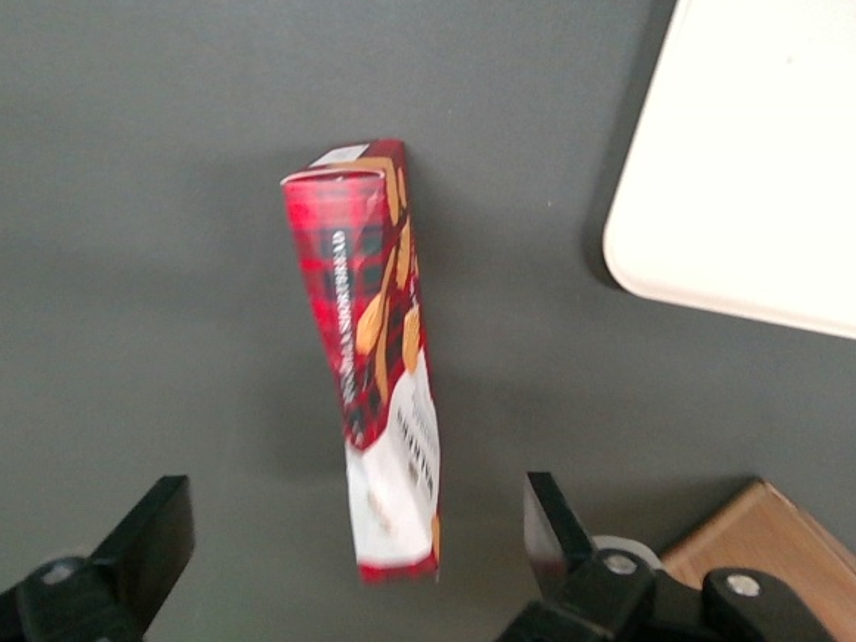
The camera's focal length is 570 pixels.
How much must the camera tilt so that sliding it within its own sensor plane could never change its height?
23 degrees
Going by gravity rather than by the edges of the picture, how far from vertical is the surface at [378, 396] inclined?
17 degrees
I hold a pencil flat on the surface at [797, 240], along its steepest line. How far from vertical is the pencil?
89 degrees
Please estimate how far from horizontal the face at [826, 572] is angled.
89 degrees
